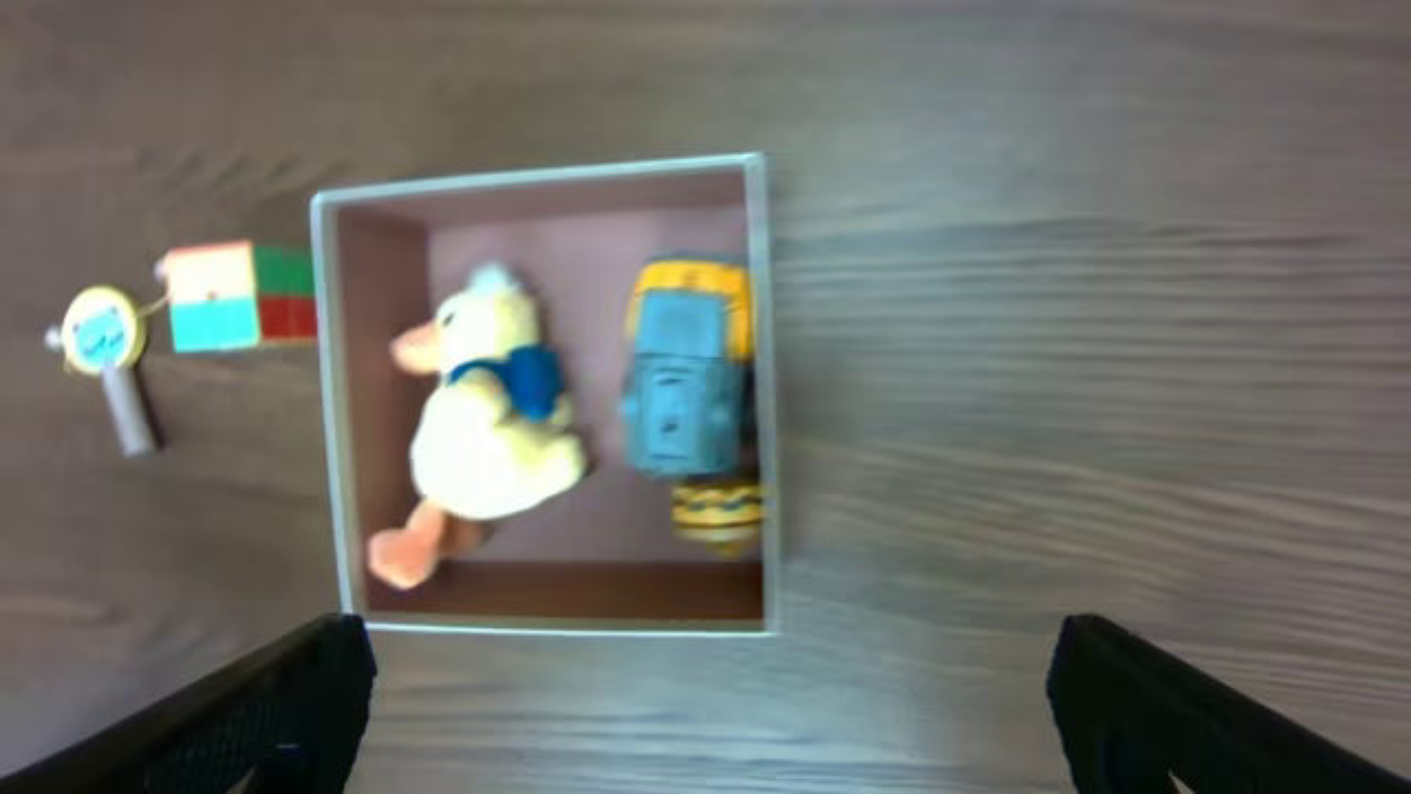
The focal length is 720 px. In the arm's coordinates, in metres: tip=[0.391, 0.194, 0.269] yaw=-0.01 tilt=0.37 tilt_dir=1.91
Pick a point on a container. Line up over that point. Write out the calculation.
Container: at (585, 570)
Where the gripper would land: (764, 442)
Error right in the picture ≈ -0.099 m
Error up in the picture ≈ -0.085 m
Picture right, in the arm's axes = (cos(yaw), sin(yaw)) = (cos(-0.01), sin(-0.01)) = (1.000, -0.010)
Picture up, in the arm's axes = (-sin(yaw), cos(yaw)) = (0.010, 1.000)
Move = error right × picture right + error up × picture up = -0.099 × (1.000, -0.010) + (-0.085) × (0.010, 1.000) = (-0.100, -0.084) m
New position = tip + move = (0.391, 0.194) + (-0.100, -0.084) = (0.291, 0.110) m
Length of the move = √((-0.100)² + (-0.084)²) = 0.131 m
Already lined up (within 0.02 m)? 0.131 ≥ 0.02, so no
